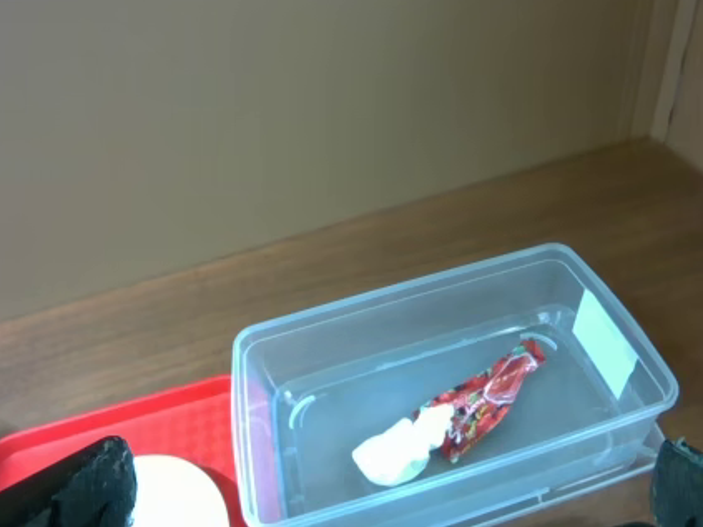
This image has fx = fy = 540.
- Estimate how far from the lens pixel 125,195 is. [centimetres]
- 64.4 cm
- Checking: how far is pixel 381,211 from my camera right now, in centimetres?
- 73.8 cm
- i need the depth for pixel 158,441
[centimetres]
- 52.7 cm
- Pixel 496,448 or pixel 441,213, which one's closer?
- pixel 496,448
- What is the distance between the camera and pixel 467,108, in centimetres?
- 67.4 cm
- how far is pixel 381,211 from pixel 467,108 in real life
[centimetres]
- 17.6 cm
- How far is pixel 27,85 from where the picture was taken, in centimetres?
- 54.9 cm
